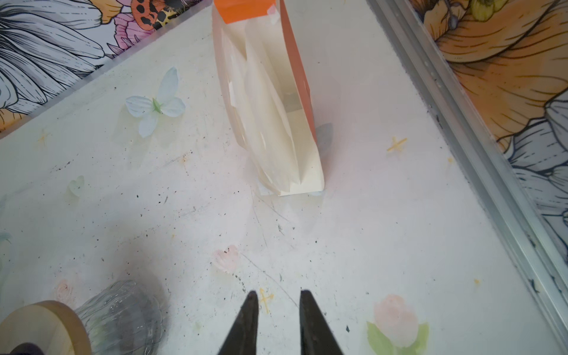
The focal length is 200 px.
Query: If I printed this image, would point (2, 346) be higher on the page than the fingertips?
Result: no
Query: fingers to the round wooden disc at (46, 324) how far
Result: ~22.6 centimeters
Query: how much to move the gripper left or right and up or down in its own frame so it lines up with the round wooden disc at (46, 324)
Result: 20.2 centimeters to the left, 9.0 centimeters down
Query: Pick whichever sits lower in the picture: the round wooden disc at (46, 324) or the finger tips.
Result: the round wooden disc at (46, 324)
